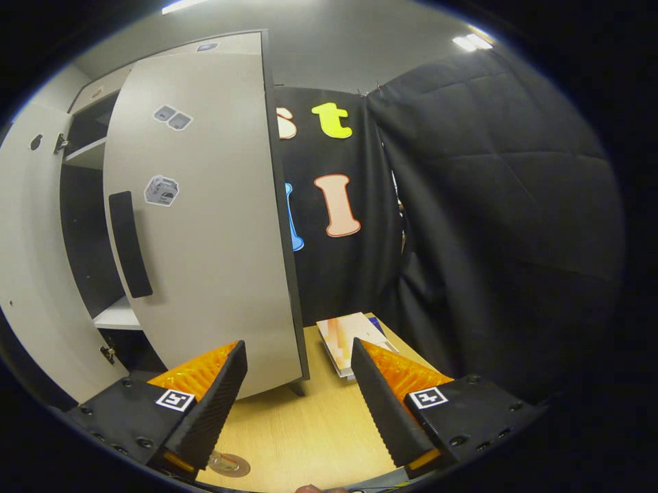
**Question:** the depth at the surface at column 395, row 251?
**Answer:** ~104.3 cm

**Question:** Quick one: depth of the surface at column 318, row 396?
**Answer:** ~49.4 cm

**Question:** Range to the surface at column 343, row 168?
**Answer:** ~95.5 cm

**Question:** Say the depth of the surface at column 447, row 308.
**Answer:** ~79.2 cm

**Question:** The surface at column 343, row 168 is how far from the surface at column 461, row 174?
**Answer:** ~53.0 cm

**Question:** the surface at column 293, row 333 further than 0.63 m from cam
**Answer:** no

